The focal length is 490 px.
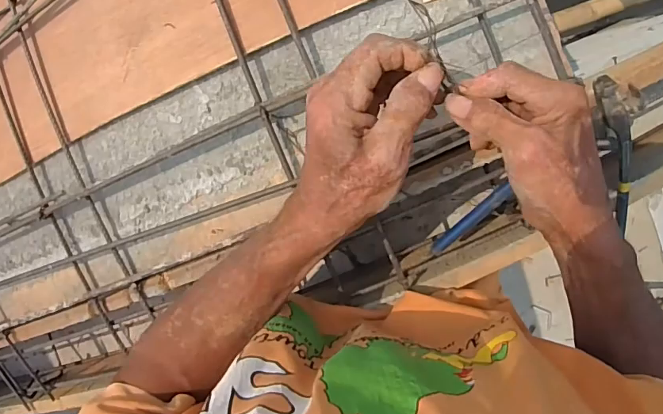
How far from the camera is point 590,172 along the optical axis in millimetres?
250

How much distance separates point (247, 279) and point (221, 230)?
4.33 inches

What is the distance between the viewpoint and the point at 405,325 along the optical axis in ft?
1.229

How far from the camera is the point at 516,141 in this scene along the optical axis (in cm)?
25.5

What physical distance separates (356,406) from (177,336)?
143 millimetres

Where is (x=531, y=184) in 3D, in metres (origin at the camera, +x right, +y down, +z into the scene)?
(0.112, -0.011, 0.257)

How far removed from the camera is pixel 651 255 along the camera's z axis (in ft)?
11.070

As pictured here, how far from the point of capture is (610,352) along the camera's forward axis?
1.021 ft

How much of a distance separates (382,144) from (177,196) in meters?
0.219

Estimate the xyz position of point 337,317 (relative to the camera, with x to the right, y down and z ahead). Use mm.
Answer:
(5, 93, 401)

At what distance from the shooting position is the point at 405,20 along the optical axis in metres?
0.368

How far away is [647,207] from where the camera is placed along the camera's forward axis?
321.6 centimetres

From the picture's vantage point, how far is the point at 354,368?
0.280 meters

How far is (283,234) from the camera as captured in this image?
299 millimetres

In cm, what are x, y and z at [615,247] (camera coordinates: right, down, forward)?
(17.3, 2.9, 26.2)
